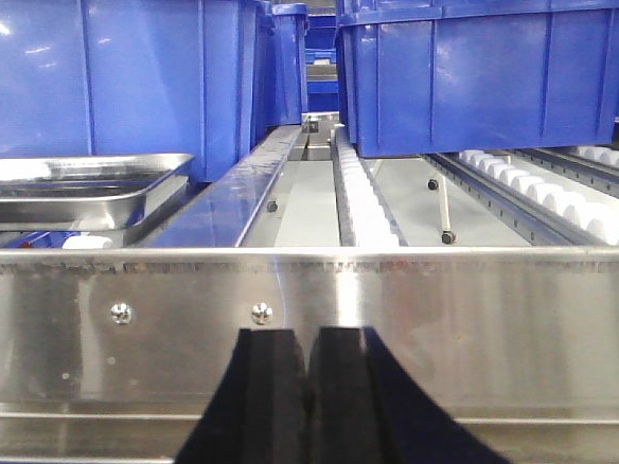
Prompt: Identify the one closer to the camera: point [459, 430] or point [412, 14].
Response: Point [459, 430].

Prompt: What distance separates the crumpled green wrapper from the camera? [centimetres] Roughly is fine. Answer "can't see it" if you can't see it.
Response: can't see it

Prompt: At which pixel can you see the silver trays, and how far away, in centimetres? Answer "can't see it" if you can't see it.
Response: [67, 179], 42 cm

